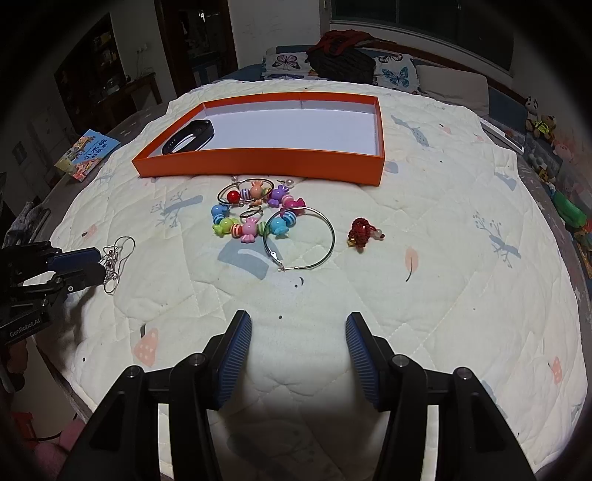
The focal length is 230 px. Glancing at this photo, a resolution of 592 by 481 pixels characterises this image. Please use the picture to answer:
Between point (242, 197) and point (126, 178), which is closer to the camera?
point (242, 197)

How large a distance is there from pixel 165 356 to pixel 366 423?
4.45 inches

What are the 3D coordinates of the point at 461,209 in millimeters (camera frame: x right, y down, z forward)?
(144, -40, 157)

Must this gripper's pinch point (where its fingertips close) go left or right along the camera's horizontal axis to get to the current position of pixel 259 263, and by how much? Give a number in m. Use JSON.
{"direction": "left", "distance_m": 0.024}

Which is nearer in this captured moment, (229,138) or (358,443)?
(358,443)

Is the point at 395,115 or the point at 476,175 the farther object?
the point at 395,115

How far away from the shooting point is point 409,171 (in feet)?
0.61

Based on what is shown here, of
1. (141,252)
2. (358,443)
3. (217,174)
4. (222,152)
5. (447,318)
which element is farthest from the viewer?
(217,174)

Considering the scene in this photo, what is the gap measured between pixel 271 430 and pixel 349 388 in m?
0.04

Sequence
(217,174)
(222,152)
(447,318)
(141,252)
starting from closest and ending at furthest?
(447,318) < (141,252) < (222,152) < (217,174)

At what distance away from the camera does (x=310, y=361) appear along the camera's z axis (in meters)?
0.10

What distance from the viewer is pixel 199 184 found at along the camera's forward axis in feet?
0.64

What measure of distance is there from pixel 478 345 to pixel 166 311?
19.2 centimetres

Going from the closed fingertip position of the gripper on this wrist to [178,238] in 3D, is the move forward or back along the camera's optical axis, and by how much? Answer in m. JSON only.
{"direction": "forward", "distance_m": 0.027}

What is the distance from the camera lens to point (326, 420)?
0.09 m

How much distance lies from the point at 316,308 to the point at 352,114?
0.882ft

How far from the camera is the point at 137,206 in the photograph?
0.622 ft

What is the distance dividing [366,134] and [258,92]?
27.4cm

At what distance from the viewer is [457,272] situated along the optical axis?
12.4 cm

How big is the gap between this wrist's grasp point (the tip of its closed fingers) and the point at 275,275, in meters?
0.03

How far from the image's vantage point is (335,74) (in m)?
1.35

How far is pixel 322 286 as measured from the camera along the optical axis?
12.7 cm

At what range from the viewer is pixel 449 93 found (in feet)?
3.52

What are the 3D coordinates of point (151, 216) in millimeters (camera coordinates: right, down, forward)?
(-133, -36, 177)

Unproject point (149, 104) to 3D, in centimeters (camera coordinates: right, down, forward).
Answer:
(-174.3, -178.1, 182.7)

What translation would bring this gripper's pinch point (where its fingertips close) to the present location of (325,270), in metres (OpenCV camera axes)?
(0.016, -0.027, 0.004)

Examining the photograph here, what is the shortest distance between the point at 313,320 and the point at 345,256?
1.78 inches
